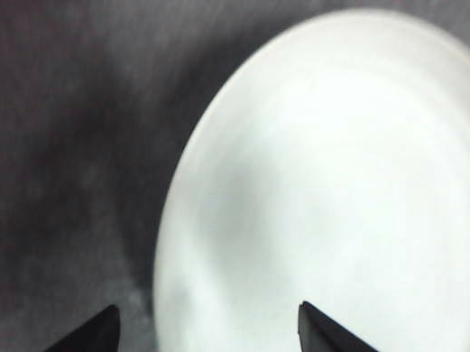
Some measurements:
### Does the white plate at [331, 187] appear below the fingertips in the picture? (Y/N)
N.

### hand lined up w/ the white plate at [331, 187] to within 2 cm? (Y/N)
N

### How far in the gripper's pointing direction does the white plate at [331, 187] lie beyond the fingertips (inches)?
That'd be 3.0 in.

